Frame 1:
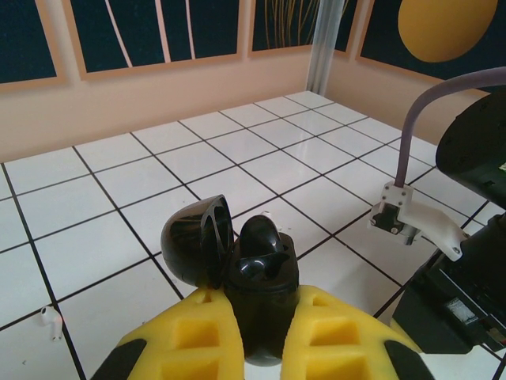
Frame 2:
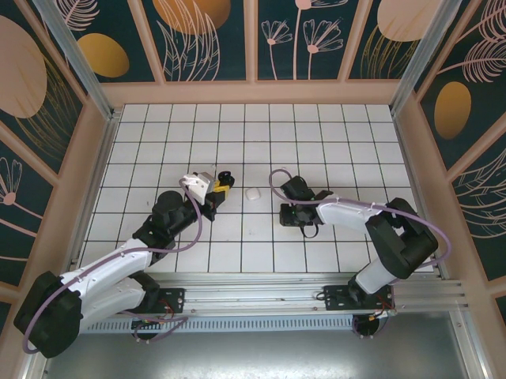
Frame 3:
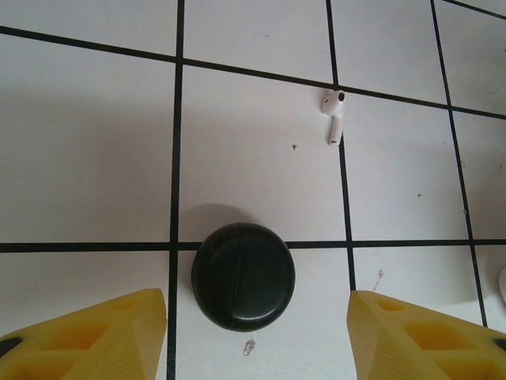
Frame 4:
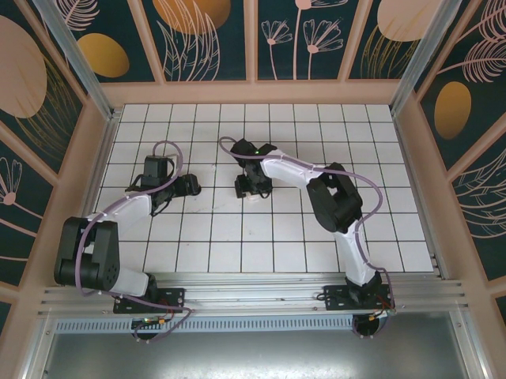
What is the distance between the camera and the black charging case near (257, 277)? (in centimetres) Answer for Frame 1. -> 8.7 cm
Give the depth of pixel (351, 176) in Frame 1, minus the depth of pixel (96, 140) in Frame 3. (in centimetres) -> 37.2 cm
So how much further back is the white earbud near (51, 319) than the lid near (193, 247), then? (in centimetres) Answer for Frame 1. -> 20.3 cm
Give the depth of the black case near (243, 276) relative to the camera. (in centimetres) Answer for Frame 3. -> 14.1 cm
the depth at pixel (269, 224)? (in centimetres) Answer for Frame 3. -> 16.9 cm
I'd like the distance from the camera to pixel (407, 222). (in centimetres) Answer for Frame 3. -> 19.9 cm
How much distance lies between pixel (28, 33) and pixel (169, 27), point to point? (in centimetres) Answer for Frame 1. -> 21.5 cm
